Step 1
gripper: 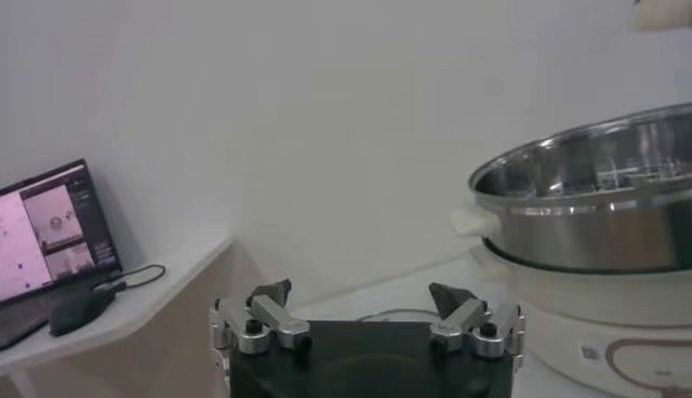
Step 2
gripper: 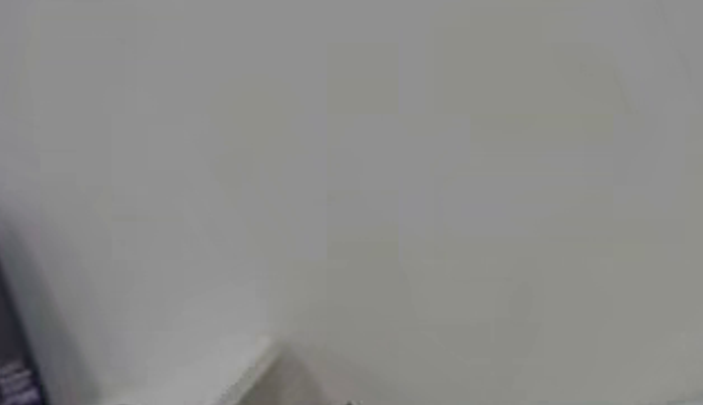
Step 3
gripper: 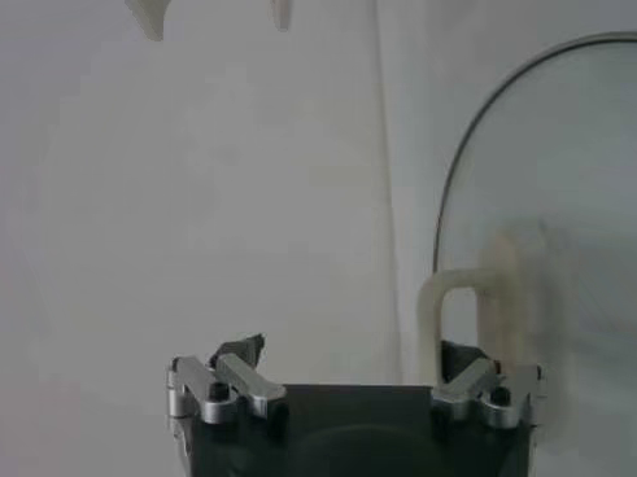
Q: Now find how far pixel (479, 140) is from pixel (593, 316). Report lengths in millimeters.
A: about 130 mm
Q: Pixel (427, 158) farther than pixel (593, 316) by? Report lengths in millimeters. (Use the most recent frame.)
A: about 169 mm
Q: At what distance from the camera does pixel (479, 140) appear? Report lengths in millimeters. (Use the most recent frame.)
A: about 269 mm
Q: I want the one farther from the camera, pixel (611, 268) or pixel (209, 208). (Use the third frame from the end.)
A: pixel (209, 208)
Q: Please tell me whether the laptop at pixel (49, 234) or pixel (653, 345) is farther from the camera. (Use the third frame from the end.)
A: the laptop at pixel (49, 234)
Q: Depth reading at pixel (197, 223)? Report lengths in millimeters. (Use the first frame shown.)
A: about 773 mm
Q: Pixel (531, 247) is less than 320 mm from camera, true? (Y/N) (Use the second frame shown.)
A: N
